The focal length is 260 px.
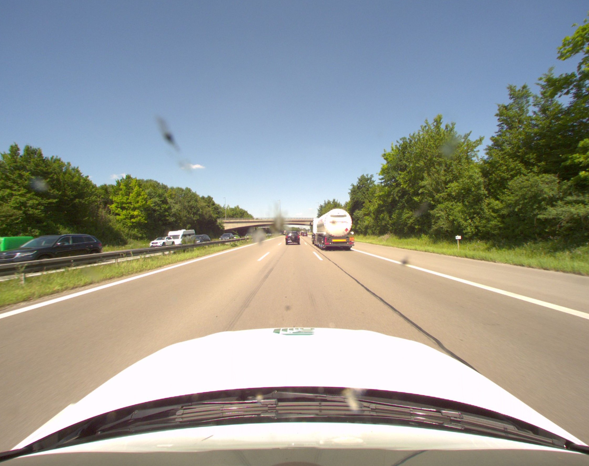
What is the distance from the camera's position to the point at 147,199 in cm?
5358

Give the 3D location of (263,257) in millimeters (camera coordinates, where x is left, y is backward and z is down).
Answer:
(1891, -15478, 1489)

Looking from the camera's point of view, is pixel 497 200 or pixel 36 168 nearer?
pixel 497 200

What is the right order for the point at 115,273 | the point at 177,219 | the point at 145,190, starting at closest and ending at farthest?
the point at 115,273 → the point at 145,190 → the point at 177,219

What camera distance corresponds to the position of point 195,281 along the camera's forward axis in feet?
26.2

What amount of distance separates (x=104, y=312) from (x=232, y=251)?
16891 millimetres

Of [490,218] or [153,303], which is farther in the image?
[490,218]

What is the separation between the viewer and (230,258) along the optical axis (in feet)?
49.7

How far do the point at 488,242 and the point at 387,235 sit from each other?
756 inches

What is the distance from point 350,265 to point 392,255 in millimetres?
5564

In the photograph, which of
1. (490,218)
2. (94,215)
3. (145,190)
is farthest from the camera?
(145,190)

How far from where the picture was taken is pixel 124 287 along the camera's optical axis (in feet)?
24.0

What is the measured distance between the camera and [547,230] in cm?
1447

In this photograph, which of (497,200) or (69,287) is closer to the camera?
(69,287)

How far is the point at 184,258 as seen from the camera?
14799 mm

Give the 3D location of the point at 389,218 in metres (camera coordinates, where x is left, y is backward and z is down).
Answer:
(-13.73, -37.41, -2.14)

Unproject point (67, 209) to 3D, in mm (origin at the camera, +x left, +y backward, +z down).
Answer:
(31067, -34306, -3195)

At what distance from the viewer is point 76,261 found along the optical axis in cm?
888

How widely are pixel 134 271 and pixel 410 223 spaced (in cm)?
2845

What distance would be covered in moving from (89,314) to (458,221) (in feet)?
77.8

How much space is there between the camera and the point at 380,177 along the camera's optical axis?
1549 inches

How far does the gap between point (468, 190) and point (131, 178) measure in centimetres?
5607

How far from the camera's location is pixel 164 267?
38.6 feet
